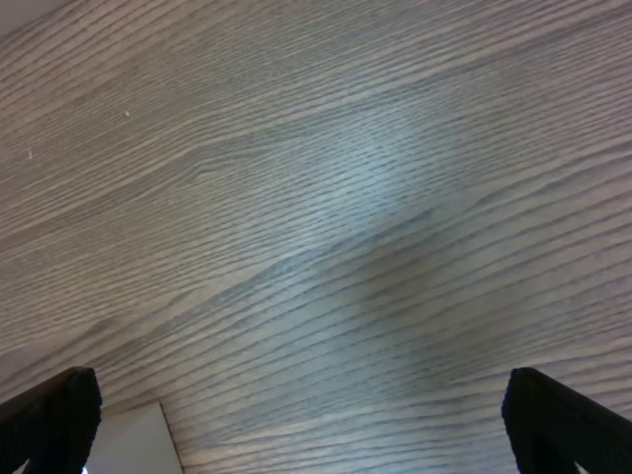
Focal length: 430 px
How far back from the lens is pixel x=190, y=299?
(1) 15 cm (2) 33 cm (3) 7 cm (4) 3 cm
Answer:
(2) 33 cm
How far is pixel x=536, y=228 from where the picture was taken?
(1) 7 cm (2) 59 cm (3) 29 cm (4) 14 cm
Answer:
(3) 29 cm
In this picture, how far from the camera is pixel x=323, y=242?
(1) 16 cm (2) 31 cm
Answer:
(2) 31 cm
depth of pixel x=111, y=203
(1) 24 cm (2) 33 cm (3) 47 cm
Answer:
(2) 33 cm
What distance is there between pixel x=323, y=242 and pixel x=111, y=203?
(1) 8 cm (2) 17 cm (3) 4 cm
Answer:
(2) 17 cm
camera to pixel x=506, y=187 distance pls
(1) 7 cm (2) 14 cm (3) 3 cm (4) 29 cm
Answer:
(4) 29 cm
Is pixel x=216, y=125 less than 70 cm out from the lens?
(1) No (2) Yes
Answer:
(2) Yes
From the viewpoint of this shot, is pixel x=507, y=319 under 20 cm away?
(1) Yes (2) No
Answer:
(2) No
